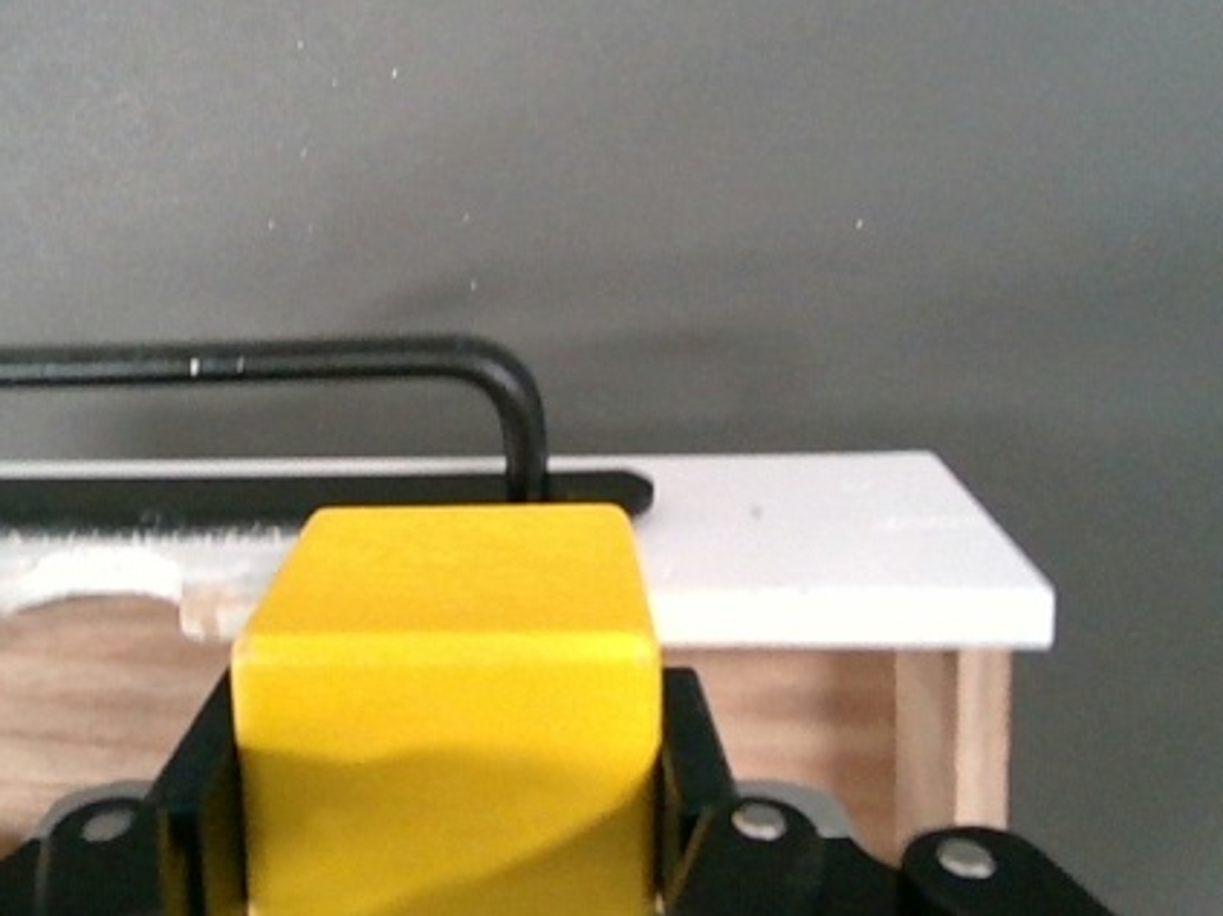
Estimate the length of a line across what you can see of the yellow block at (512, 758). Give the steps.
Real size ≈ 4.9 cm
Edge pixels: (241, 758), (660, 758)
Apparent size = 660 − 241 = 419 px
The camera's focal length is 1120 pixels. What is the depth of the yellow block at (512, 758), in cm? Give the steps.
Distance from the camera = focal length × real size ÷ apparent size = 1120 × 4.9 ÷ 419 = 13.1 cm
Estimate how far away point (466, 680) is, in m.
0.129
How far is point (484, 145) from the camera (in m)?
0.349
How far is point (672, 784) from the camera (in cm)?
12.7
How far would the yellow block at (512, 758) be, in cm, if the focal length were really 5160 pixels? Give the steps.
Distance from the camera = focal length × real size ÷ apparent size = 5160 × 4.9 ÷ 419 = 60.3 cm
